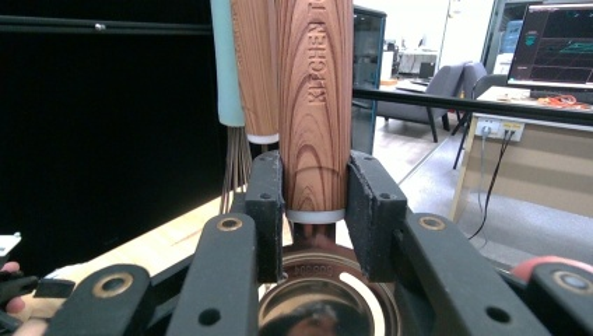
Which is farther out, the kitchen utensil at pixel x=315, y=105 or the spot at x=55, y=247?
My answer is the spot at x=55, y=247.

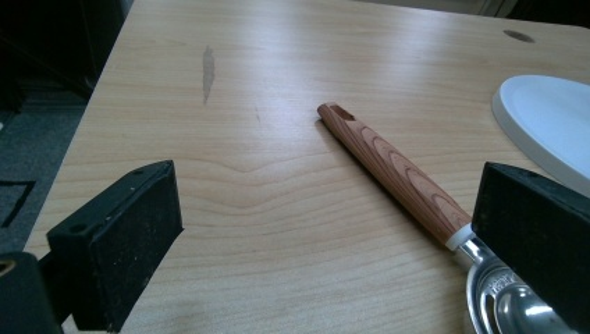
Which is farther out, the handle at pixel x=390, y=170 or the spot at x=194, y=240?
My answer is the handle at pixel x=390, y=170.

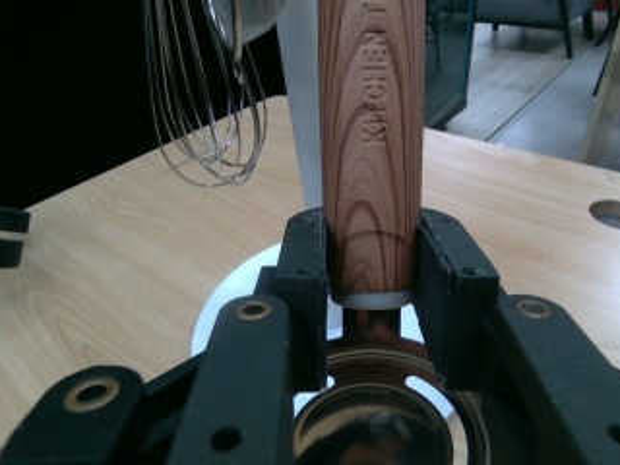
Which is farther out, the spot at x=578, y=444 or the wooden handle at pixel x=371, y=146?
My answer is the wooden handle at pixel x=371, y=146.

